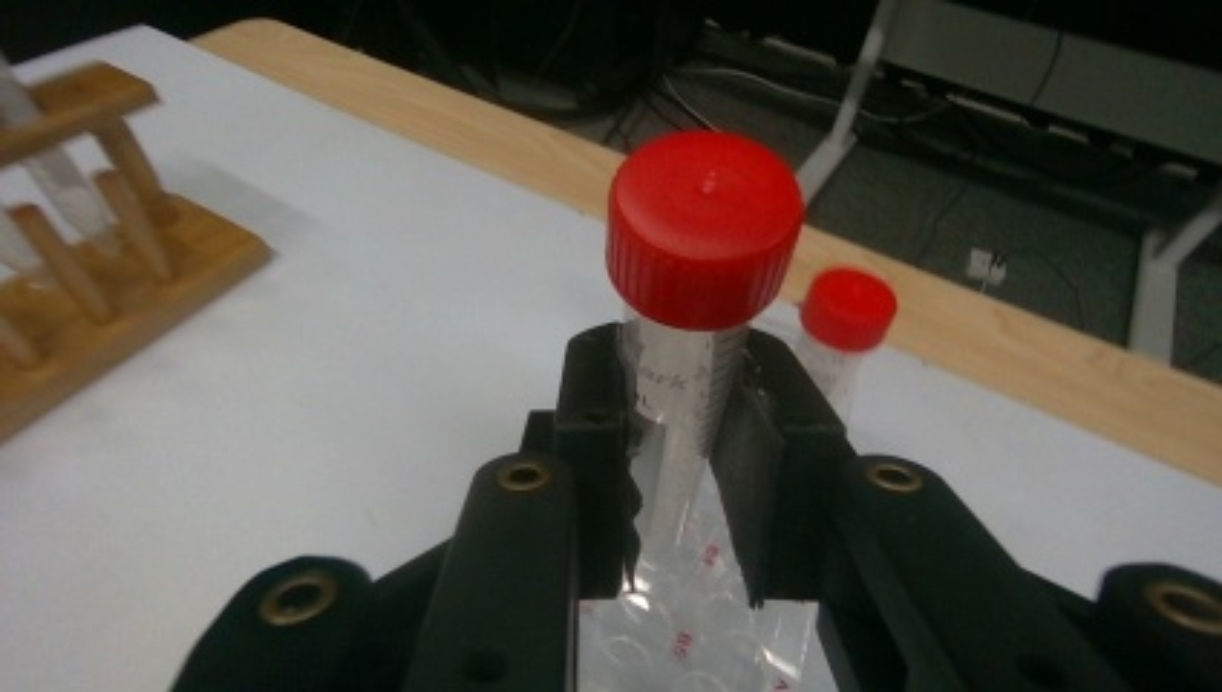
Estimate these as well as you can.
Judging by the image, how wide do you think the red cap at (707, 194) is? (Unit: inches) About 0.6 inches.
Tell me the distance from the viewpoint to the red cap at (707, 194). (Unit: inches) About 2.1 inches.
